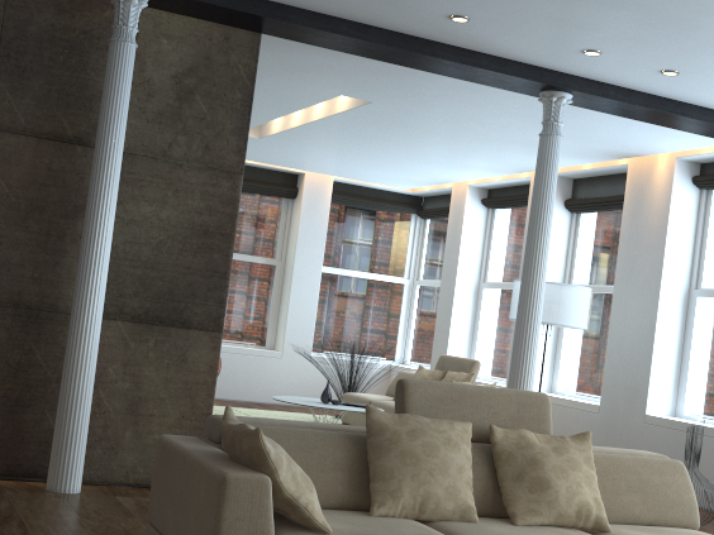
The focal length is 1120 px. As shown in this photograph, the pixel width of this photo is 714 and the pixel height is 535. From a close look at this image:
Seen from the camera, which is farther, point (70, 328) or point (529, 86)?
point (529, 86)

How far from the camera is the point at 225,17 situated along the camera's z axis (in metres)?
6.81

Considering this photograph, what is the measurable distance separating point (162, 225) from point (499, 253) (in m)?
7.21

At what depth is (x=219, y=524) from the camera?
387 centimetres

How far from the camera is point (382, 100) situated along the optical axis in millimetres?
9209

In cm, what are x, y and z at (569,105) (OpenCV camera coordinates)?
(161, -123, 850)

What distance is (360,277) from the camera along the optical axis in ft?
49.6

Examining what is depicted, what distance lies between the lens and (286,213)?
1476cm

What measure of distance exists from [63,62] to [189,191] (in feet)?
3.45

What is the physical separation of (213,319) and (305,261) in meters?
7.49

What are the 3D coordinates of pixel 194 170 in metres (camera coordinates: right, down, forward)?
(-1.00, -0.60, 6.96)

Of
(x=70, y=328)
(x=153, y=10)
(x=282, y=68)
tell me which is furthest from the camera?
(x=282, y=68)

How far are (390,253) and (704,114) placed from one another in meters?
7.70

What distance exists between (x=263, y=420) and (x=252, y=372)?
949 cm

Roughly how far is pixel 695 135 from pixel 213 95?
13.5ft

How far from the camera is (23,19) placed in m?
6.56

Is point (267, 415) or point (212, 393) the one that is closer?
point (212, 393)

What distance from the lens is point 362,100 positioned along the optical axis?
9.54 metres

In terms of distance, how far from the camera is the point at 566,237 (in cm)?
1205

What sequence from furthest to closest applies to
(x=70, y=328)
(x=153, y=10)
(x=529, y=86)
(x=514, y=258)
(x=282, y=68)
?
1. (x=514, y=258)
2. (x=282, y=68)
3. (x=529, y=86)
4. (x=153, y=10)
5. (x=70, y=328)

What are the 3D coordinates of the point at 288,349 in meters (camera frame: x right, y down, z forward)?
(-0.88, 1.06, 14.40)

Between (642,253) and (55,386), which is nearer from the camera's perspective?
(55,386)

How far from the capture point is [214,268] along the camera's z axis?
7.01 metres
